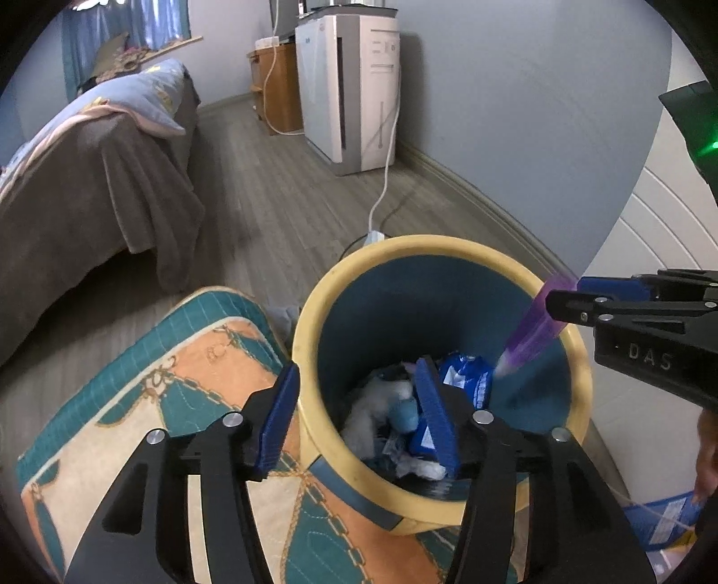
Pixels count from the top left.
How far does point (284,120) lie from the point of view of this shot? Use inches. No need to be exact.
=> Close to 46 in.
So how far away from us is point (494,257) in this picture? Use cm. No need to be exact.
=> Approximately 26 cm.
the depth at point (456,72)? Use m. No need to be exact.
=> That's 0.53 m.
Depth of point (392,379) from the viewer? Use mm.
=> Its depth is about 342 mm.
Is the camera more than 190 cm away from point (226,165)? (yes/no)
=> no
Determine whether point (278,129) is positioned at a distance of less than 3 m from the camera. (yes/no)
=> yes
